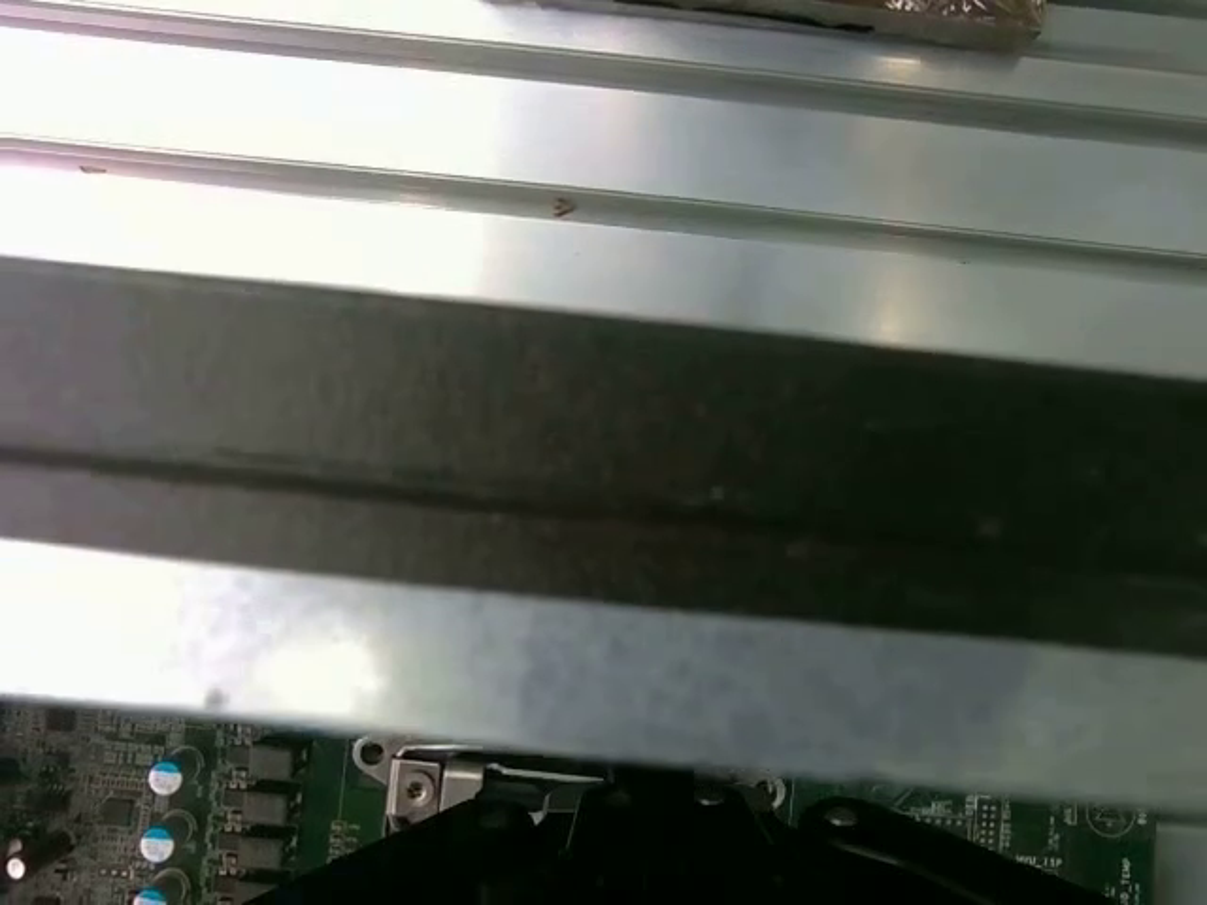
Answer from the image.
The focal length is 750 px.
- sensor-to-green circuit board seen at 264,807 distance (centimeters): 17
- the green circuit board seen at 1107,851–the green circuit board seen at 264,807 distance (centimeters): 20
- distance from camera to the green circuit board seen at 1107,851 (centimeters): 18
